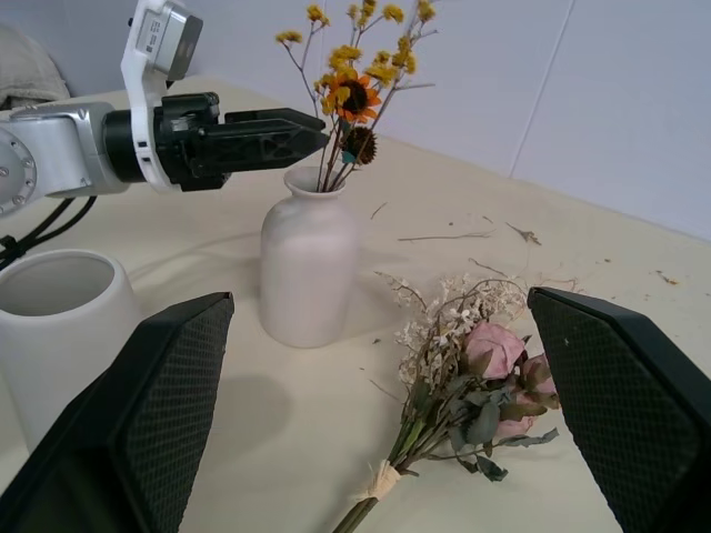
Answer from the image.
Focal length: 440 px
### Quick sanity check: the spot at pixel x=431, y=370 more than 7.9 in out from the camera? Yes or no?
yes

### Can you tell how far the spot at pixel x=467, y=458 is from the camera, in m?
~0.301 m

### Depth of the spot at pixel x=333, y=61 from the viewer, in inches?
~10.1 in

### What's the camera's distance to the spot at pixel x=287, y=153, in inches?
~10.6 in

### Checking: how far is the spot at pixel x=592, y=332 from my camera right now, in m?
~0.078 m

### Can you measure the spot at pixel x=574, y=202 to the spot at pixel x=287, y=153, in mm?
~596 mm

